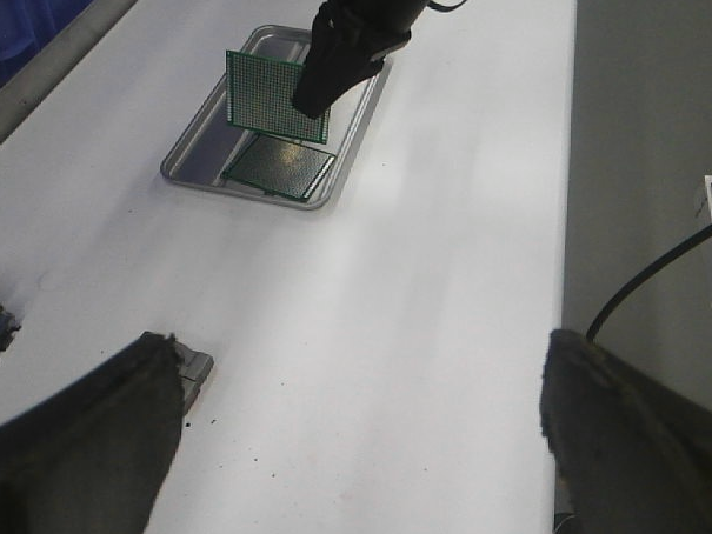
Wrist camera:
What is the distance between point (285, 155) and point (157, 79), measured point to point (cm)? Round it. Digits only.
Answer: 18
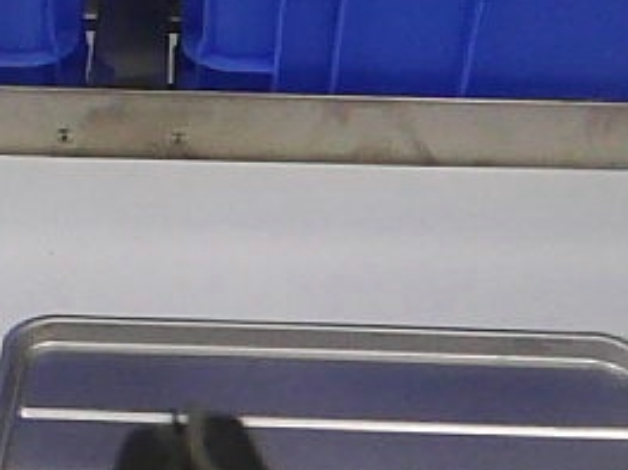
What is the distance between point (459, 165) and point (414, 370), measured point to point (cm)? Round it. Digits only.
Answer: 18
